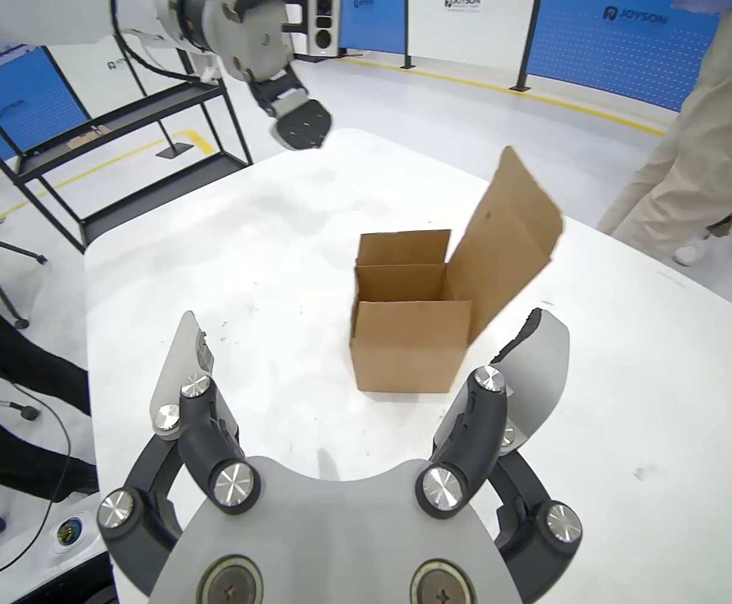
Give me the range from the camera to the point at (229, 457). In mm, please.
64 millimeters
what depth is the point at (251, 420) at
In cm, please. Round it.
25 centimeters
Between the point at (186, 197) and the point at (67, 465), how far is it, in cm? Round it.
107 centimeters
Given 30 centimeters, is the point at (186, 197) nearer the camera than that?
no
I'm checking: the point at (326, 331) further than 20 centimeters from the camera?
yes
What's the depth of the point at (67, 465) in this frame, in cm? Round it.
86 centimeters
